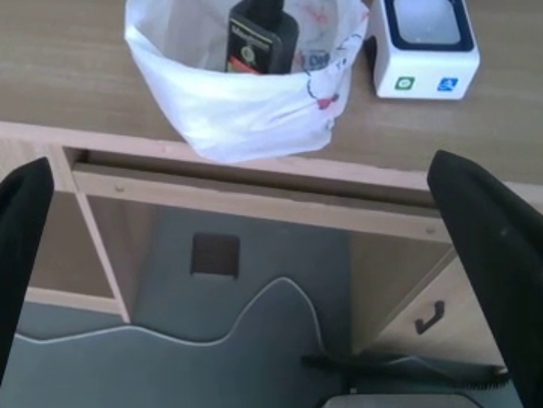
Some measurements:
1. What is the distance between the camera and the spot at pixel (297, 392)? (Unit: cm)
106.1 centimeters
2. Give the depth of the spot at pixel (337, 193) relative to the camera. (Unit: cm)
61.3 centimeters
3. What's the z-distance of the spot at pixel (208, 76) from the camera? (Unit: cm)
39.5 centimeters
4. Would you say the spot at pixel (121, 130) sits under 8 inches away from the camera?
No
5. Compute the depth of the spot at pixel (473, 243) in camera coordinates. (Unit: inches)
4.7 inches
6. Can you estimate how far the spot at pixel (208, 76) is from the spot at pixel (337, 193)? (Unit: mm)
267 millimeters
